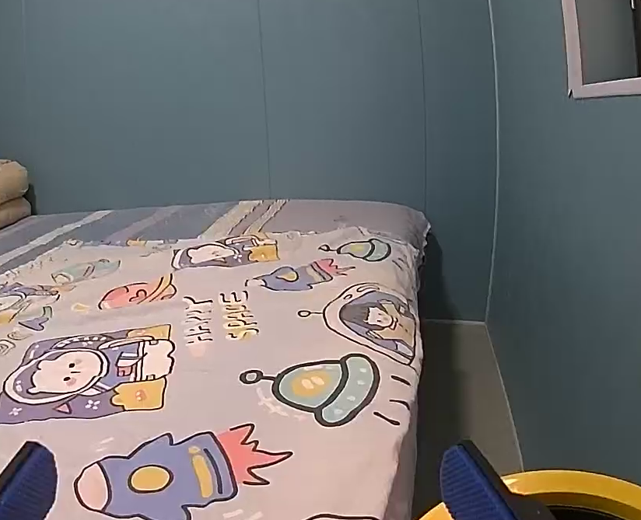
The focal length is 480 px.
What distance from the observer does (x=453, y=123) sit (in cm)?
167.0

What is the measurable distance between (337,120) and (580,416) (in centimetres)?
133.4

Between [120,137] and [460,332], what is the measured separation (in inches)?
63.66

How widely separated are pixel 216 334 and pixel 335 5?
141.7 centimetres

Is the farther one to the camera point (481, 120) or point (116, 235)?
point (481, 120)

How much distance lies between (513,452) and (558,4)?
106.9cm

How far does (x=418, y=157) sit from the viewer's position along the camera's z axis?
1.731 meters

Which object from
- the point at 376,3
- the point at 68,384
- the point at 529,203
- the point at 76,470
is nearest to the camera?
the point at 76,470

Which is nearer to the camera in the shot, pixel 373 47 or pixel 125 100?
pixel 373 47

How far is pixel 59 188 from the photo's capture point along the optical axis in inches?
79.75

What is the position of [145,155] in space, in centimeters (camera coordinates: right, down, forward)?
(-73.2, -46.1, 191.0)

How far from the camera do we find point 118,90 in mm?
1843

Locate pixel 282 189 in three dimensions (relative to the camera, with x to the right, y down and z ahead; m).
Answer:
(-0.144, -0.277, 1.857)

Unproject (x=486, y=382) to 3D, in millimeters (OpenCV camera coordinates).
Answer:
(542, 375, 1437)

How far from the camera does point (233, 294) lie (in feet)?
2.826

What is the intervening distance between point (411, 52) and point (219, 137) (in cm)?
81.4

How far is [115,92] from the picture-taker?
1.849 meters

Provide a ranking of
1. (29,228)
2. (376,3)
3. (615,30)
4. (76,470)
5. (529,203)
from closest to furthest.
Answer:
(76,470) → (615,30) → (529,203) → (376,3) → (29,228)

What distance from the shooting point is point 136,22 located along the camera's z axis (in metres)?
1.742

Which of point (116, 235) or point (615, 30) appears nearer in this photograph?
point (615, 30)

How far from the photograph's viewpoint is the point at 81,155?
1957mm

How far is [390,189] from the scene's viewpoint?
5.859ft

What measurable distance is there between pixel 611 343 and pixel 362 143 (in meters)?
1.262
